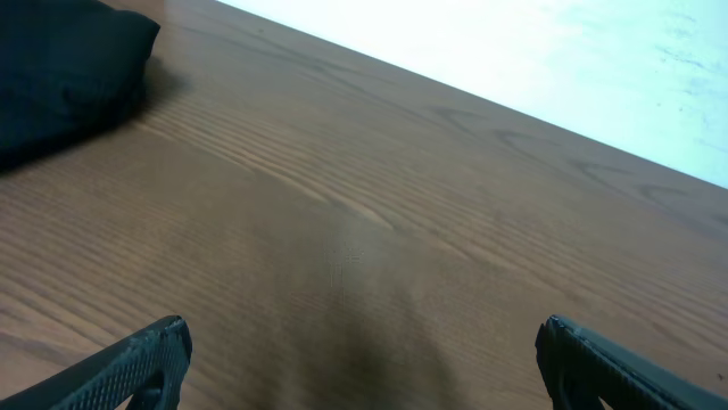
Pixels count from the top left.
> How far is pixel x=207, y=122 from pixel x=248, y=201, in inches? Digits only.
5
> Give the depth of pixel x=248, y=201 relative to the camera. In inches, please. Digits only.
12
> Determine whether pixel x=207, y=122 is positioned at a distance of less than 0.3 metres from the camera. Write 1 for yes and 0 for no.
0
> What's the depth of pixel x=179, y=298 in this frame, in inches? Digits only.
9
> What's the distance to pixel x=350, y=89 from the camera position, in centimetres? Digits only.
50
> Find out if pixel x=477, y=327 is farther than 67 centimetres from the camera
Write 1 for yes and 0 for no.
0
